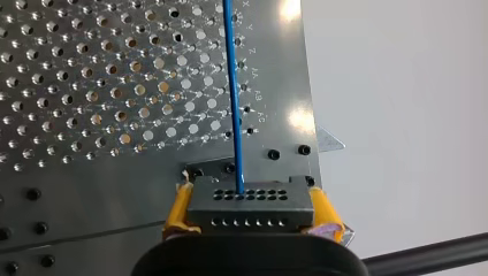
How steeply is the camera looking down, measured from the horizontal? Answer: 80°
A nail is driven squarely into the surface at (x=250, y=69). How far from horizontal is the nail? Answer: 87°
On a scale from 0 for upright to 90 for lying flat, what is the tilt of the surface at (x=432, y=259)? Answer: 64°
